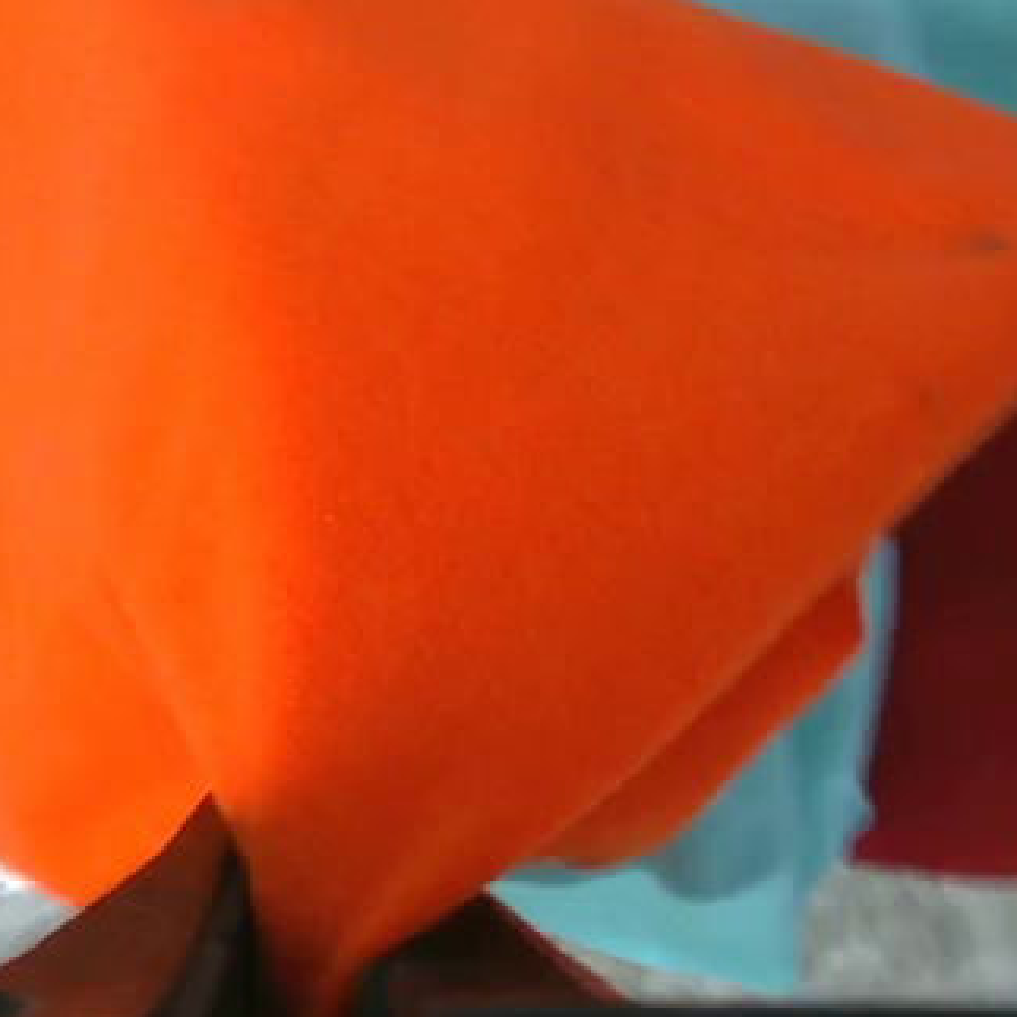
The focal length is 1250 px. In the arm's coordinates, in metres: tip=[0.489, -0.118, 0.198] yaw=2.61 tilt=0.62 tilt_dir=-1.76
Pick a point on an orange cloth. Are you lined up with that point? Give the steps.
Orange cloth: at (396, 352)
Spot straight below the gripper: (517, 489)
Error right in the picture ~ 0.012 m (measured in the arm's xy plane; from this camera angle, the point appears left of the landing spot)
Error up in the picture ~ 0.051 m
Picture right, in the arm's axes = (cos(yaw), sin(yaw)) = (cos(2.61), sin(2.61)) = (-0.862, 0.507)
Picture up, in the arm's axes = (-sin(yaw), cos(yaw)) = (-0.507, -0.862)
Move = error right * picture right + error up * picture up = 0.012 * (-0.862, 0.507) + 0.051 * (-0.507, -0.862) = (-0.036, -0.038) m
New position = tip + move = (0.489, -0.118) + (-0.036, -0.038) = (0.453, -0.156) m
Length of the move = sqrt((-0.036)**2 + (-0.038)**2) = 0.052 m
Lined up (within 0.02 m)? 0.052 >= 0.02, so no
